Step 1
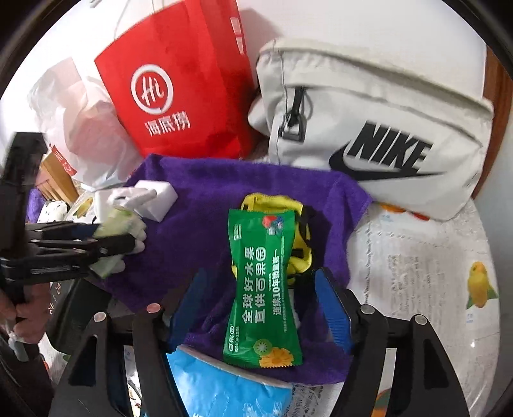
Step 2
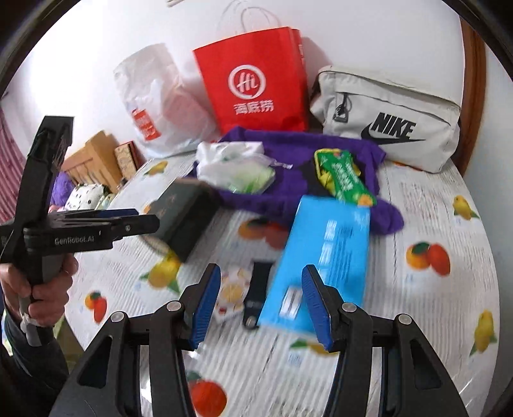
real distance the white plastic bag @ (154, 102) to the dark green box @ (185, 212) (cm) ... 32.2
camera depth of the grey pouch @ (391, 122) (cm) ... 28.5
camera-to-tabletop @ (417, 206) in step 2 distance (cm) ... 25.7
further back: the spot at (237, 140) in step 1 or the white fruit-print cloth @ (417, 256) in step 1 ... spot at (237, 140) in step 1
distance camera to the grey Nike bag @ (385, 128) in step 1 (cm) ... 15.3
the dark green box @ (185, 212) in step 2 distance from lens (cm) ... 26.2
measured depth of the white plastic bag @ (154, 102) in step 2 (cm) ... 36.2
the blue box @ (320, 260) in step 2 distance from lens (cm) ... 17.7
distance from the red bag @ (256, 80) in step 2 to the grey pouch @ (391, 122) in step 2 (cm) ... 29.3
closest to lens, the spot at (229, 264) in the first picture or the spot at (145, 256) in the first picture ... spot at (229, 264) in the first picture
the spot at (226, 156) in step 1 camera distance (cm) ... 29.5
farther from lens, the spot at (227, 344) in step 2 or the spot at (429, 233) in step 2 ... spot at (429, 233) in step 2
